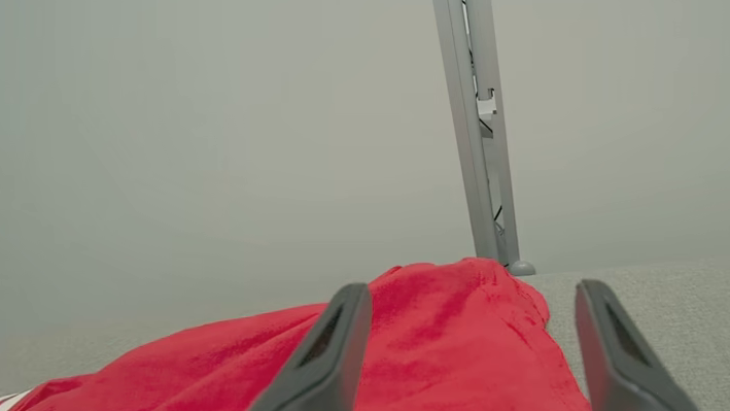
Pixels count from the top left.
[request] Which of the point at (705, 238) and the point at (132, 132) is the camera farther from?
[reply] point at (132, 132)
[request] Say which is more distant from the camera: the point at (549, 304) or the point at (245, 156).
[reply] point at (245, 156)
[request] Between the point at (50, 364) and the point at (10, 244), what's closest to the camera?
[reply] point at (50, 364)
